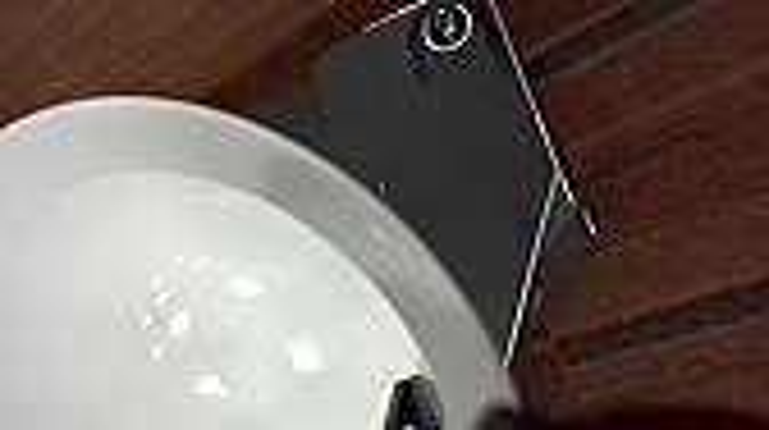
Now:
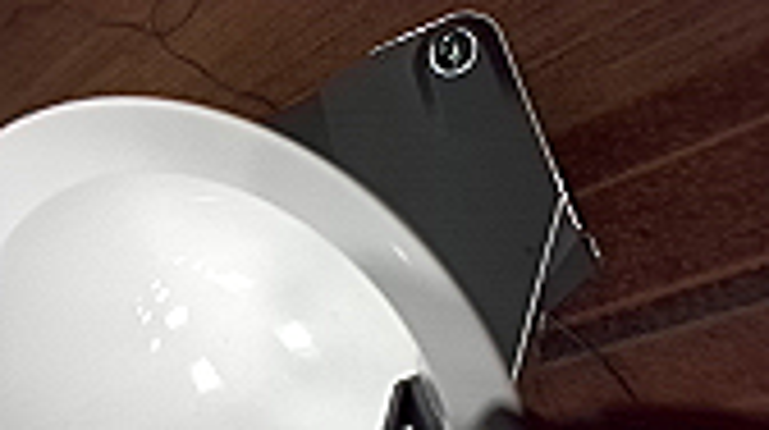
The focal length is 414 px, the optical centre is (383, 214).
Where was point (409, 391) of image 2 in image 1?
on the gripper
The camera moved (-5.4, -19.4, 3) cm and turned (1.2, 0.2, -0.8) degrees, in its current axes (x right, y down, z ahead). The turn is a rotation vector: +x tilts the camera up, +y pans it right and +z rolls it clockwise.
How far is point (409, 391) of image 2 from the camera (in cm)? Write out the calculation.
Match in image 1: it moves with the camera, so can't triangulate
Depth by eye ~ 12.2 cm
